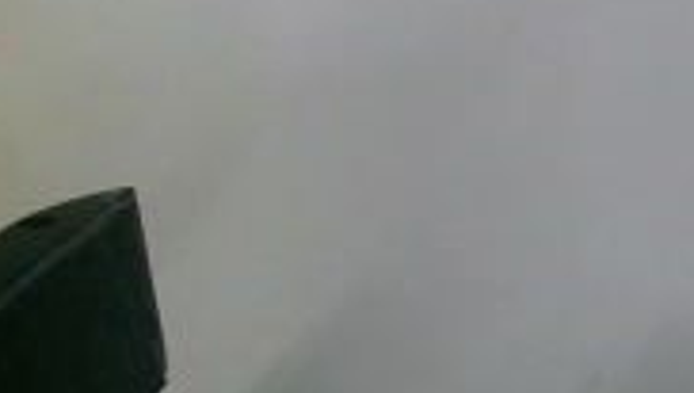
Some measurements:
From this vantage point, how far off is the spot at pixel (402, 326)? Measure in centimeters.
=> About 12.3 centimeters.
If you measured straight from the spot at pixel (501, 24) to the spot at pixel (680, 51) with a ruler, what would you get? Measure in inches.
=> About 1.3 inches.
